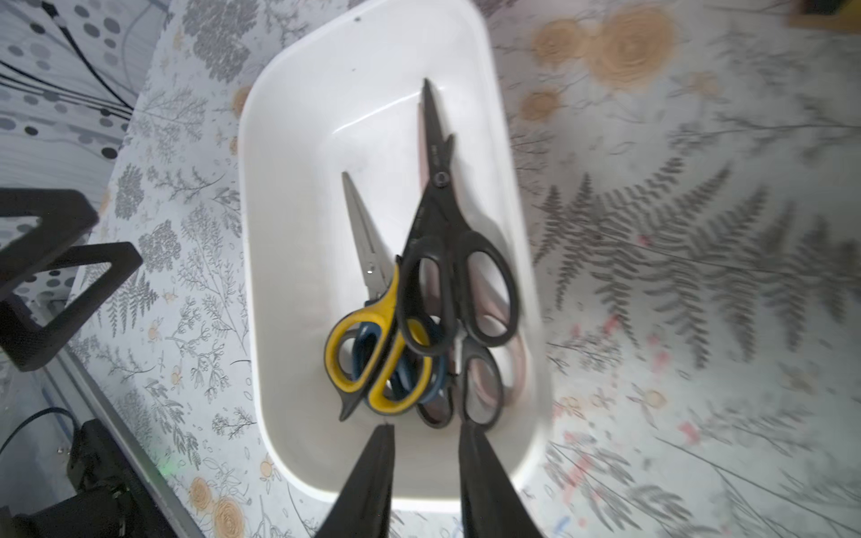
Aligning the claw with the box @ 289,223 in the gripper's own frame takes 97 millimetres to the left and 20 millimetres up.
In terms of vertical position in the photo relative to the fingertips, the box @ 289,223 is further up.
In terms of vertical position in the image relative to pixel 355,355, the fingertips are further down.
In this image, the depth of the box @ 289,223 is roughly 211 millimetres.
